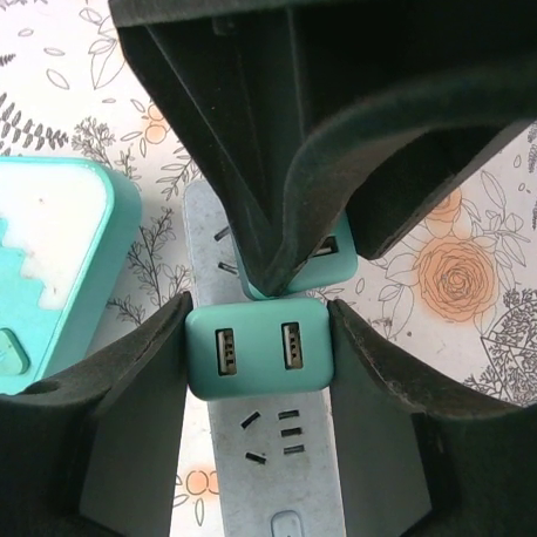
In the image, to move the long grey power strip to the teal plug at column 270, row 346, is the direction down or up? up
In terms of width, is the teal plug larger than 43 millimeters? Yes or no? no
